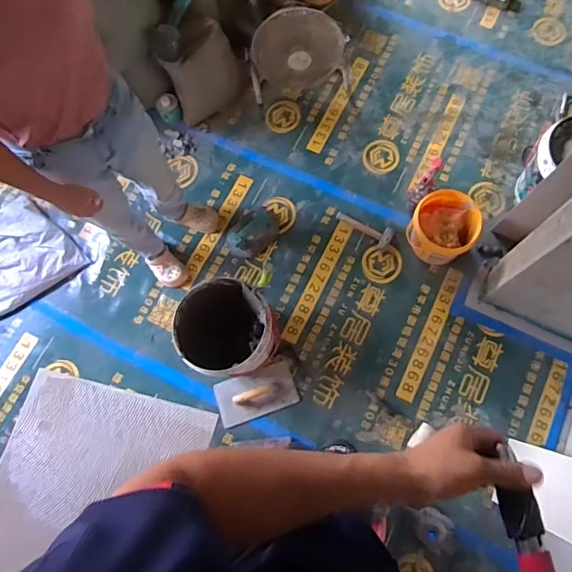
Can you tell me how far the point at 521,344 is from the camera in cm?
173.5

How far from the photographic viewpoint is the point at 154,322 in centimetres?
188.4

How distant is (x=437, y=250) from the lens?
1.680 metres

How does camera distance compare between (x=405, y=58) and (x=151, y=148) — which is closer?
(x=151, y=148)

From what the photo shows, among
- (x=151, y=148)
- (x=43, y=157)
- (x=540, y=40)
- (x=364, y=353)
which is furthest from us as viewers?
(x=540, y=40)

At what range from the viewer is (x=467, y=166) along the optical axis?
6.255ft

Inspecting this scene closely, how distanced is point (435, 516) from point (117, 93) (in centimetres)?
164.5

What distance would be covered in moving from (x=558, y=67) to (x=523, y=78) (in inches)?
7.27

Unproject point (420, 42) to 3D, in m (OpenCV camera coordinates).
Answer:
(0.633, -1.143, 2.050)

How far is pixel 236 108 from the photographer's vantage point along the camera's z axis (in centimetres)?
211.9

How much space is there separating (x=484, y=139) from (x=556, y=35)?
682 mm

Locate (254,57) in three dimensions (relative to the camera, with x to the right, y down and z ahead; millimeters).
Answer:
(-133, -970, 1913)

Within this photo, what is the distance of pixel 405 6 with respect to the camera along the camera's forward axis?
2161 mm

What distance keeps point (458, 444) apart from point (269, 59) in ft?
6.087

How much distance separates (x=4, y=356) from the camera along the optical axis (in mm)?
1869

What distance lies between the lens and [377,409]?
175.1 centimetres

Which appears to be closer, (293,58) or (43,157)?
(43,157)

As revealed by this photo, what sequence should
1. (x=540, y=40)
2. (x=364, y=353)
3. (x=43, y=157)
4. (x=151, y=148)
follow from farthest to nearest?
1. (x=540, y=40)
2. (x=364, y=353)
3. (x=151, y=148)
4. (x=43, y=157)

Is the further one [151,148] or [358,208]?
[358,208]

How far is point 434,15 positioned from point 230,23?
1013mm

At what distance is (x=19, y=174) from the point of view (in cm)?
110.0

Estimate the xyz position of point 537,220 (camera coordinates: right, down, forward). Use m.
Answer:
(0.785, -0.202, 1.377)

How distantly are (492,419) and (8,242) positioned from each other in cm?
196.3
